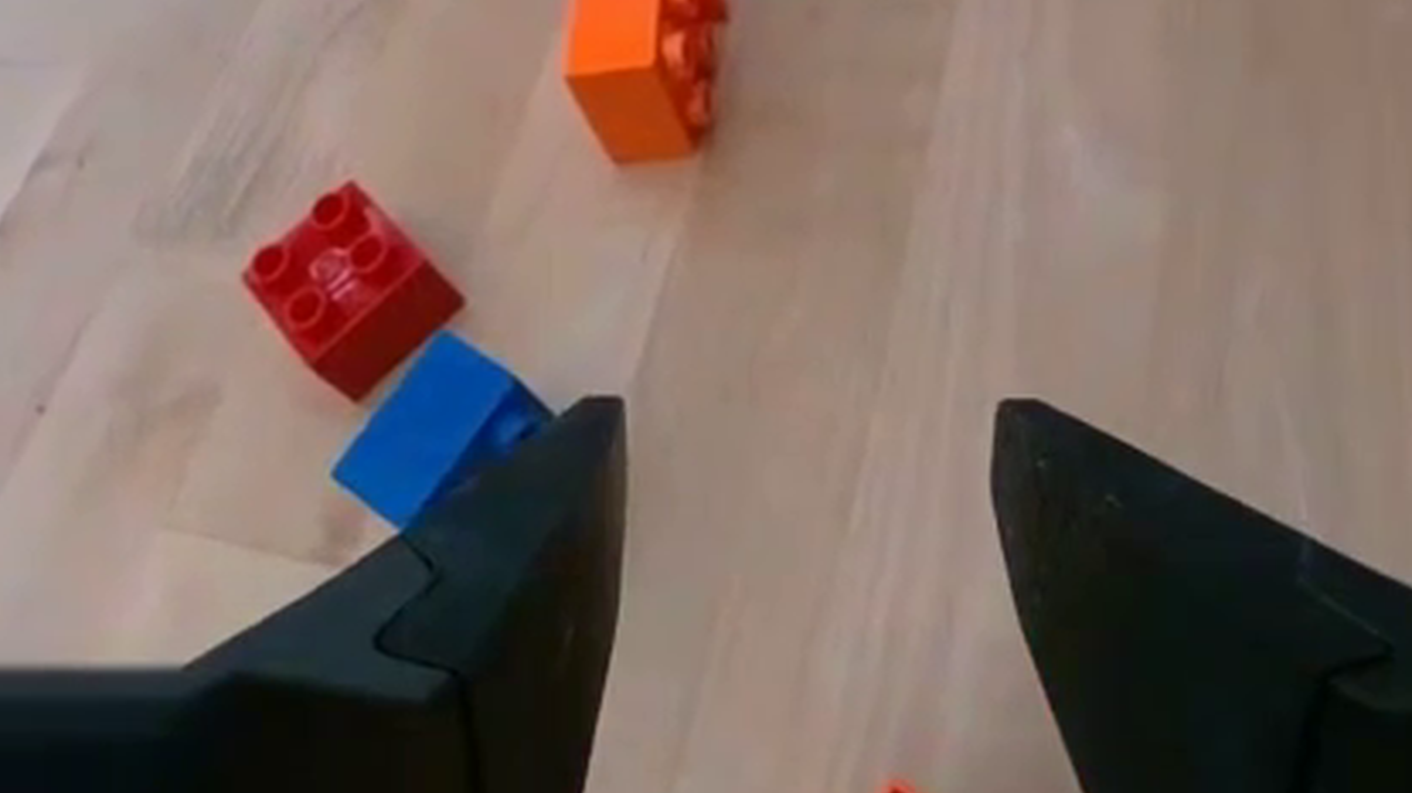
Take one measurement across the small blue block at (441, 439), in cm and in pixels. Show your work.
True size ≈ 3.1 cm
Edge pixels: (381, 516), (498, 370)
Apparent size = √((498 - 381)² + (516 - 370)²) = 187 px
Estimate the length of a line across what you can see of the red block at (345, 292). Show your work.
True size ≈ 3.1 cm
Edge pixels: (289, 343), (406, 238)
Apparent size = √((406 - 289)² + (343 - 238)²) = 157 px
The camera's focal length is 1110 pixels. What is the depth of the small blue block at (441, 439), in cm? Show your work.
Distance = focal length × true size / apparent size = 1110 × 3.1 / 187 = 18.4 cm
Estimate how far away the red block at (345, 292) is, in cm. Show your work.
Distance = focal length × true size / apparent size = 1110 × 3.1 / 157 = 21.9 cm
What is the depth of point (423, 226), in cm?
24.9
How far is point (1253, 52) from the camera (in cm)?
21.7
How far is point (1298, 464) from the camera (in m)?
0.18
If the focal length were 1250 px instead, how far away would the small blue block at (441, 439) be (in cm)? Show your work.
Distance = focal length × true size / apparent size = 1250 × 3.1 / 187 = 20.7 cm
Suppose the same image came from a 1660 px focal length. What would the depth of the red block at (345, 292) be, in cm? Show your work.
Distance = focal length × true size / apparent size = 1660 × 3.1 / 157 = 32.8 cm
